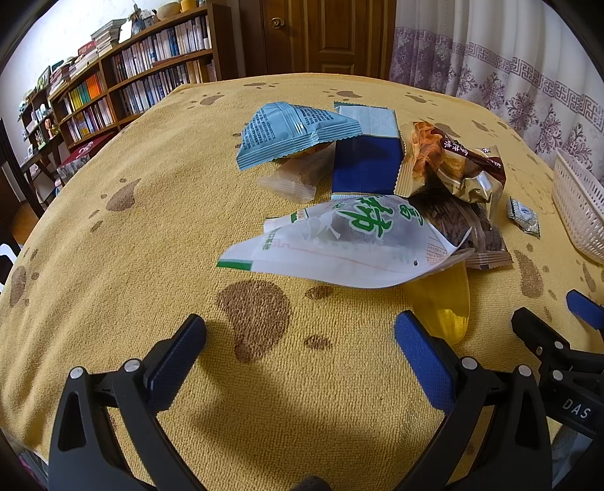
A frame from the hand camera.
- point (241, 100) camera distance: 0.29 m.
- camera-to-point (375, 122) distance: 0.17 m.
- depth to point (256, 70): 1.02 m.
- measured depth of point (105, 317): 0.10 m.
- lens-to-point (199, 107) distance: 0.28 m.
- point (294, 245) to point (256, 70) dist: 1.39 m.
- point (294, 245) depth estimate: 0.09 m.
